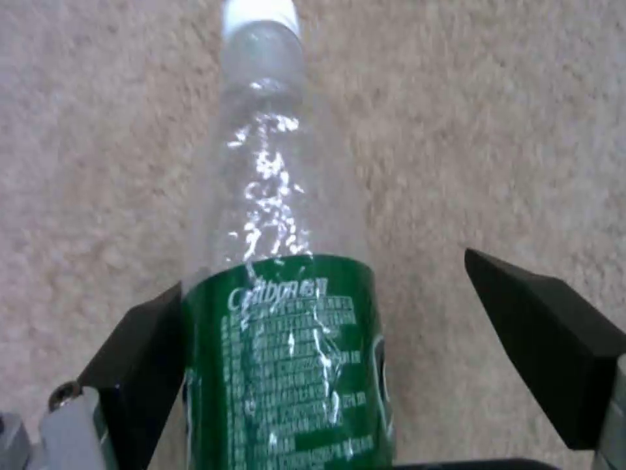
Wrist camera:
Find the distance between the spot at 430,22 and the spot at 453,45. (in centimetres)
1.6 cm
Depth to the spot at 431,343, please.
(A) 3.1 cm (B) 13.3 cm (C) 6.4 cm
(B)
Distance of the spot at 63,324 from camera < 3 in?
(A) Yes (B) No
(B)
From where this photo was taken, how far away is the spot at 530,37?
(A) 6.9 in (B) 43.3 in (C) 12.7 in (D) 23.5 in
(A)
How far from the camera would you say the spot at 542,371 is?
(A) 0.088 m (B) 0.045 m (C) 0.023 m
(A)
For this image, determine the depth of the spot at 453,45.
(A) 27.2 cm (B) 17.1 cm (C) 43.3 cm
(B)
